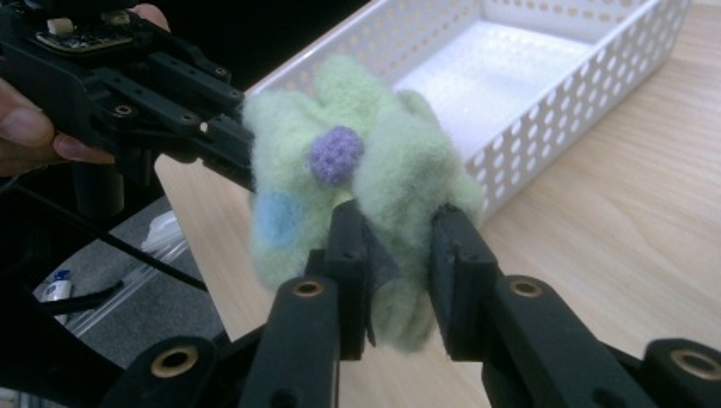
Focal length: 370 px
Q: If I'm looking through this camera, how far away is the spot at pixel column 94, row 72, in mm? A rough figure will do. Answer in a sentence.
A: Looking through the camera, the spot at pixel column 94, row 72 is about 151 mm away.
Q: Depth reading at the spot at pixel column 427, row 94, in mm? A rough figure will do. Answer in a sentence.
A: The spot at pixel column 427, row 94 has a depth from the camera of 371 mm.
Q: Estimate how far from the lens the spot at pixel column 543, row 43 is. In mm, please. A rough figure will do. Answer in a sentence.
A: In this image, the depth of the spot at pixel column 543, row 43 is roughly 355 mm.
